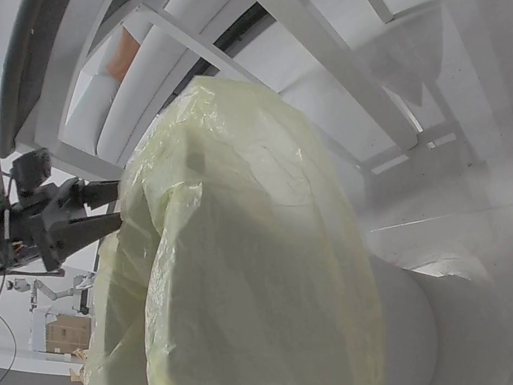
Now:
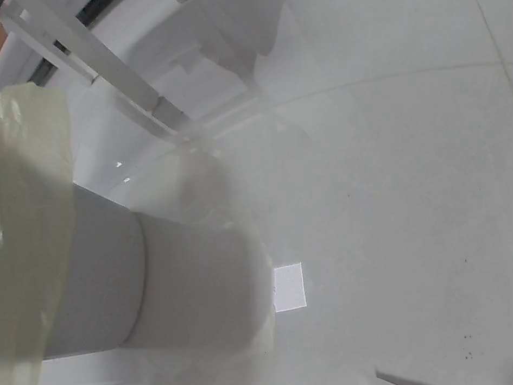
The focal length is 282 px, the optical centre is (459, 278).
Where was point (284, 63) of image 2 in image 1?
out of view
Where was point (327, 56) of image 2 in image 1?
out of view
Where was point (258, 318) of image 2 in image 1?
out of view
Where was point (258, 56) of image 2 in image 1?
out of view
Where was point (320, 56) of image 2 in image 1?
out of view
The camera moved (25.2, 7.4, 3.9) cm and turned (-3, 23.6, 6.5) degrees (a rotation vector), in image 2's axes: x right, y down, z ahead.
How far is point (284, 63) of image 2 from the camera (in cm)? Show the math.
Same point in image 1: out of view, so can't triangulate
Depth by eye ~ 25.3 cm
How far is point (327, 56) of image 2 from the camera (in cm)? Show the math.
Same point in image 1: out of view, so can't triangulate
Depth by eye ~ 25.6 cm
